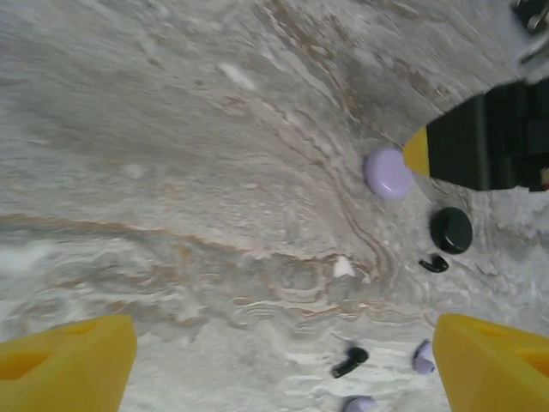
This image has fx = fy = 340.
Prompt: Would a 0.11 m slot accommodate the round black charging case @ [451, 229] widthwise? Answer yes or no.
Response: Yes

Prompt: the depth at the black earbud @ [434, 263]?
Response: 0.336 m

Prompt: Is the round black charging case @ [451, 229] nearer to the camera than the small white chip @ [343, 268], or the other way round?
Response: The small white chip

